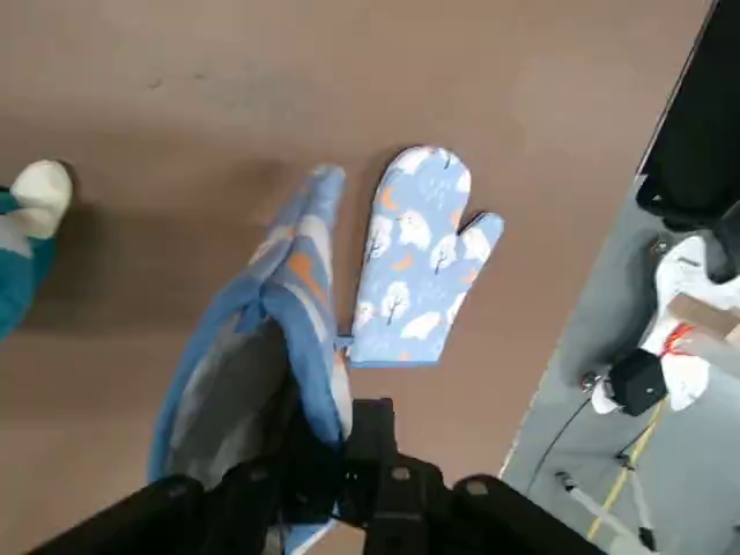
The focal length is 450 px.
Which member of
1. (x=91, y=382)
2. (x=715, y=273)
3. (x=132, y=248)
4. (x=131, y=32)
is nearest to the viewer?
(x=131, y=32)

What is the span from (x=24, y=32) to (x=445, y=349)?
20.48 inches

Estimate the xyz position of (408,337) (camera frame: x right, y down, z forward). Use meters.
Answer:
(0.043, 0.066, 0.543)

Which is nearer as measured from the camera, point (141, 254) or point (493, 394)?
point (141, 254)

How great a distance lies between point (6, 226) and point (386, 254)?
1.046ft

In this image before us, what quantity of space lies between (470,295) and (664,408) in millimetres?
2533

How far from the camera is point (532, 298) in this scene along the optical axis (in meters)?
0.622

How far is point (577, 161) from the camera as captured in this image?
21.78 inches

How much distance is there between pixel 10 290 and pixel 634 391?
6.821ft

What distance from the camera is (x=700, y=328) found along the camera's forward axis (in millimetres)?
1787

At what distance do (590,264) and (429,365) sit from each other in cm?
27.4

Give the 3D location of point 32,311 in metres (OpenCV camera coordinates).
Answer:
(-0.303, 0.026, 0.394)

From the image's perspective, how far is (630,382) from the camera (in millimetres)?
1805

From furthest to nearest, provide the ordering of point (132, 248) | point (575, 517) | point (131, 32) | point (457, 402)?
point (575, 517) → point (457, 402) → point (132, 248) → point (131, 32)

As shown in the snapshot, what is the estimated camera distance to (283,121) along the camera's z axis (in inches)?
16.05

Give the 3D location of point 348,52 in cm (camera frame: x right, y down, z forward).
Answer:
(-2.3, -20.9, 40.4)

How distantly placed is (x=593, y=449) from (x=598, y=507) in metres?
0.290

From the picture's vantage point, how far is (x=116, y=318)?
1.389 feet

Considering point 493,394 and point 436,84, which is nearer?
point 436,84

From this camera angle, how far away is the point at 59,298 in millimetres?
397

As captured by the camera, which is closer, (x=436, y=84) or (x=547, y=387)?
(x=436, y=84)

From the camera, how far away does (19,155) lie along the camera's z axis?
344 mm

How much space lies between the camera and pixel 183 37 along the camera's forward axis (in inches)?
13.91
